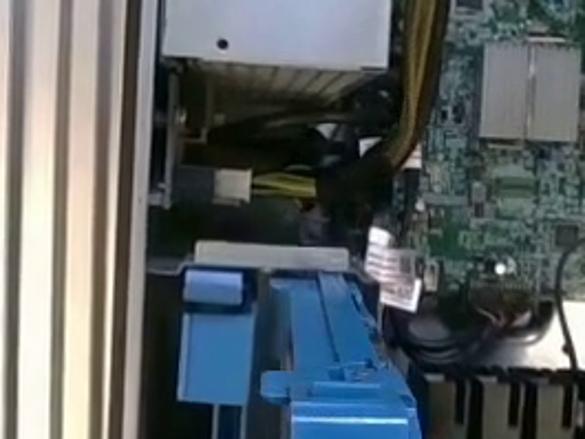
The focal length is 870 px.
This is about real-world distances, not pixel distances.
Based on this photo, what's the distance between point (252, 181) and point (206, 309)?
0.071 meters
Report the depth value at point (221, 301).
0.248 meters
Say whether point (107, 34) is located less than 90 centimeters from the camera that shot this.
yes
